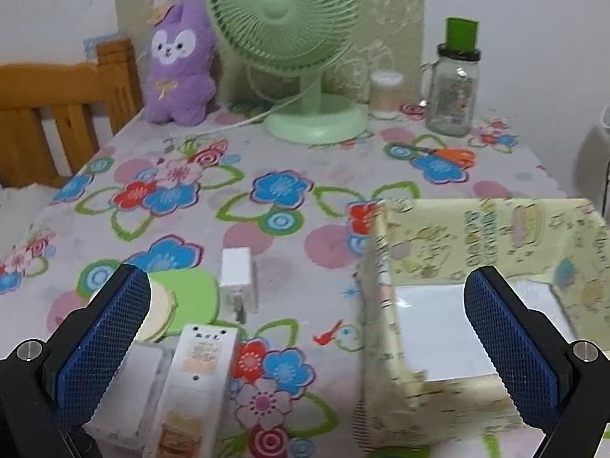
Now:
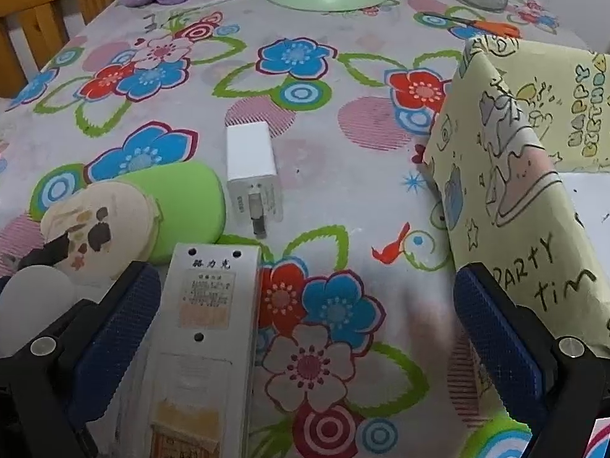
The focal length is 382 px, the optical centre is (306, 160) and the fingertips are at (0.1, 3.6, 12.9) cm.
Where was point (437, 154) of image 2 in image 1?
[363, 275]
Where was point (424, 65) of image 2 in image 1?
[380, 197]
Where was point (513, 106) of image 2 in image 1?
[383, 256]
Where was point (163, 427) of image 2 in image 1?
[168, 426]
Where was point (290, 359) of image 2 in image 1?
[251, 398]
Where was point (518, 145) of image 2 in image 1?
[378, 283]
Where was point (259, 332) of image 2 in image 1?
[234, 380]
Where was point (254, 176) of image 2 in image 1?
[238, 285]
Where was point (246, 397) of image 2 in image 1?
[221, 415]
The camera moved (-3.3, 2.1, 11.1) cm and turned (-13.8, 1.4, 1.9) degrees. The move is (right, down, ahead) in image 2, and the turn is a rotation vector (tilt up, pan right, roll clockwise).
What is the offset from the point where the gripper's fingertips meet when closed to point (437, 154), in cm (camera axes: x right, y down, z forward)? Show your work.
Match in image 1: (363, 275)
Lens distortion: small
Without the rotation = (363, 275) rotated by (13.8, -1.4, -1.9) degrees = (353, 178)
Disparity in x = 353 - 437 = -84 px
Pixels from centre = 353 - 306 = 47 px
Depth = (focal length · move right - pixels from centre · move ahead) / disparity = (382 · (-3.3) - 47 · 11.1) / (-84) = (-1260.6 - 521.7) / (-84) = -1782.3 / (-84) = 21.2 cm
Right of the camera ≈ 7.6 cm
Down from the camera ≈ -0.4 cm
From the fingertips = (right, down, depth) - fingertips = (7.6, -0.4, 21.2) - (0.1, 3.6, 12.9) = (7.5, -4.0, 8.3) cm
Would the fingertips close on that exact spot? no
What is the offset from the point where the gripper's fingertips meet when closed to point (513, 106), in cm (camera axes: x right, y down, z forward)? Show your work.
Match in image 1: (383, 256)
Lens distortion: too large to triangulate
Depth ≈ 12.5 cm
Right of the camera ≈ 7.7 cm
Down from the camera ≈ -2.0 cm
From the fingertips = (right, down, depth) - fingertips = (7.7, -2.0, 12.5) - (0.1, 3.6, 12.9) = (7.6, -5.6, -0.4) cm
Would the fingertips close on that exact spot? no
